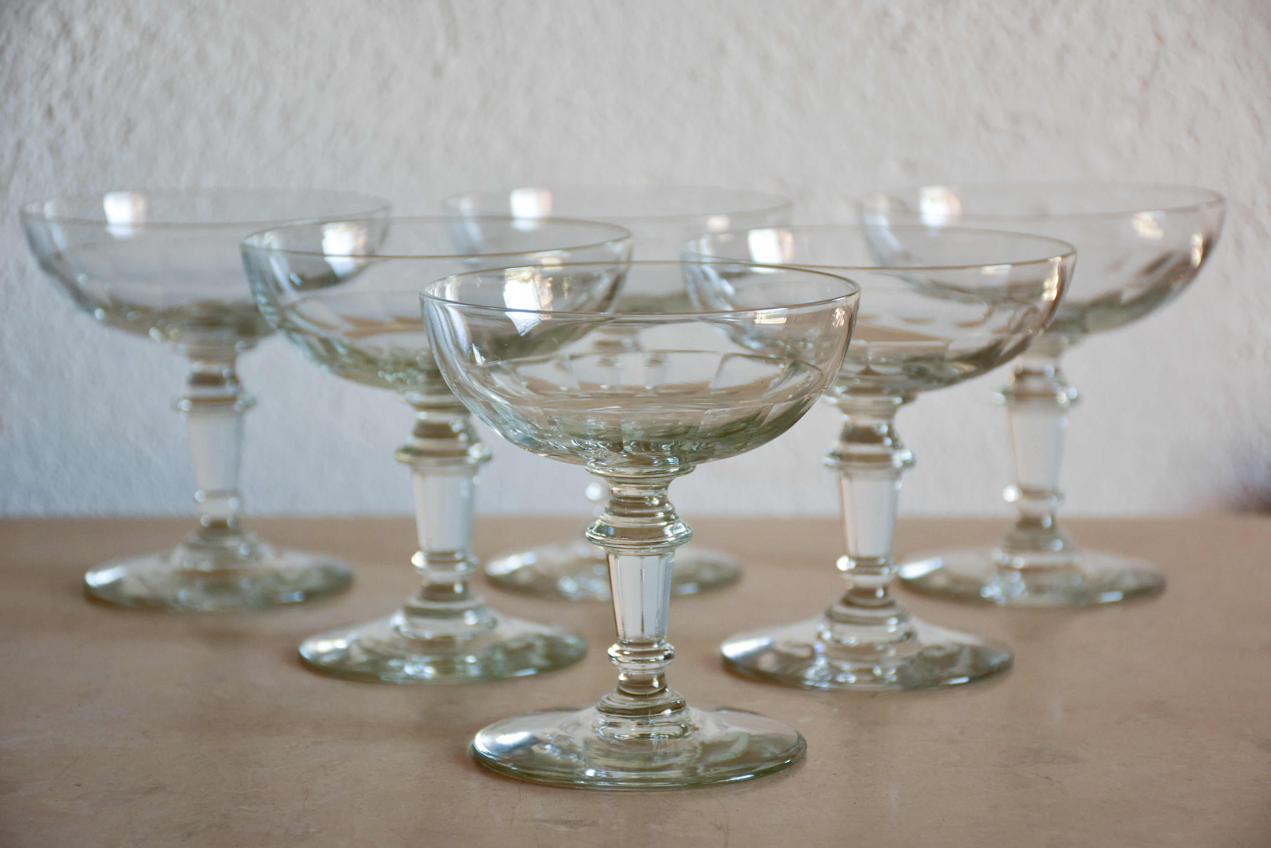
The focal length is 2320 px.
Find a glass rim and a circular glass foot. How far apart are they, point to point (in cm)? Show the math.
Glass rim: at (636, 317), depth ~ 46.5 cm
Circular glass foot: at (637, 748), depth ~ 50.7 cm
Gap across the image ~ 9.2 cm
Depth gap = 50.7 - 46.5 = 4.2 cm
Straight-line distance = sqrt(gap across the image**2 + depth gap**2) = sqrt(9.2**2 + 4.2**2) = 10.1 cm
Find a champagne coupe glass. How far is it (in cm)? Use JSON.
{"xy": [638, 460], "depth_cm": 49.1}
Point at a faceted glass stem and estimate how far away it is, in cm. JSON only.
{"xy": [641, 692], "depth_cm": 51.8}
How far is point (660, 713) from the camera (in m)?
0.518
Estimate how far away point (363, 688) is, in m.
0.571
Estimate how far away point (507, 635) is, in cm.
61.1
